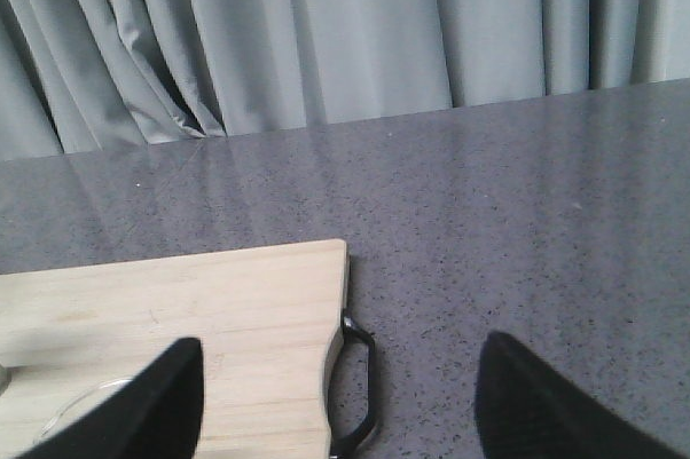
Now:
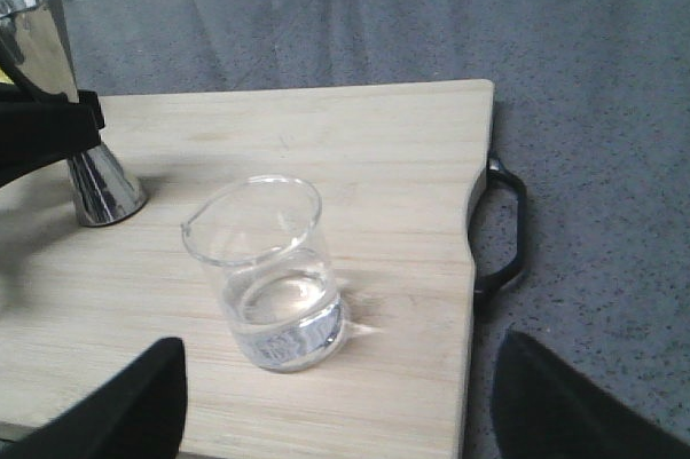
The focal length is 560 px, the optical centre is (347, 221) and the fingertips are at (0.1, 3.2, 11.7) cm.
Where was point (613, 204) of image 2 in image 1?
[449, 349]
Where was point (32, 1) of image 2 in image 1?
out of view
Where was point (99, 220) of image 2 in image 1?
out of view
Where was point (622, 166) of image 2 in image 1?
[456, 312]
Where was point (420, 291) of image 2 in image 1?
out of view
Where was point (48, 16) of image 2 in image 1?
out of view
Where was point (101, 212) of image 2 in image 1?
out of view
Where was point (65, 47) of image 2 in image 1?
out of view
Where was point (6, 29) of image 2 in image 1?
out of view
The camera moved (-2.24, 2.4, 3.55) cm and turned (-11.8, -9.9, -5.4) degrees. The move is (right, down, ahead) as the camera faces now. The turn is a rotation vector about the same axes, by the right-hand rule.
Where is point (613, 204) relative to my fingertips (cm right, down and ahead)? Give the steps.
In image 1: (449, 349)
Lens distortion: small
Corrected for the turn = (449, 349) rotated by (11.8, 9.9, 5.4) degrees = (542, 248)
Parallax in x = 542 - 613 = -71 px
Pixels from centre = 542 - 347 = 195 px
Depth = (focal length * move right - pixels from centre * move ahead) / parallax = (560 * (-2.24) - 195 * 3.55) / (-71) = (-1254.4 - 692.25) / (-71) = -1946.65 / (-71) = 27.4 cm
Right of the camera ≈ 12.8 cm
Down from the camera ≈ -0.8 cm
Offset = (right, down, depth) - fingertips = (12.8, -0.8, 27.4) - (0.1, 3.2, 11.7) = (12.7, -4.0, 15.7) cm
Between the fingers? no
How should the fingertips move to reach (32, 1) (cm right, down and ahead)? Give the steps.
In image 1: out of view, so can't triangulate
Depth by eye ≈ 26.3 cm
Right of the camera ≈ -14.6 cm
Down from the camera ≈ -10.2 cm
Offset = (right, down, depth) - fingertips = (-14.6, -10.2, 26.3) - (0.1, 3.2, 11.7) = (-14.7, -13.4, 14.6) cm
Between the fingers? no
